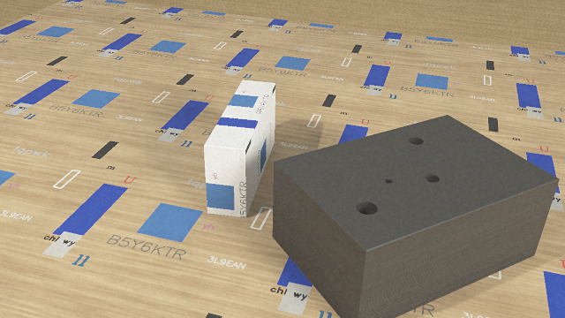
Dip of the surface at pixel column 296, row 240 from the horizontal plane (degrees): 90
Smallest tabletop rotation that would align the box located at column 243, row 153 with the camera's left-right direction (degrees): 80
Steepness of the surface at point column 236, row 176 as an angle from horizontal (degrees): 90
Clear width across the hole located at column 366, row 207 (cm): 1.5
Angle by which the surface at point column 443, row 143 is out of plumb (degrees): 90
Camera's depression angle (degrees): 31
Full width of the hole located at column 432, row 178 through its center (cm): 1.1
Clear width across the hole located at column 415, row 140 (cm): 1.2
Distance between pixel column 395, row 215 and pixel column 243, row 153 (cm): 13.8
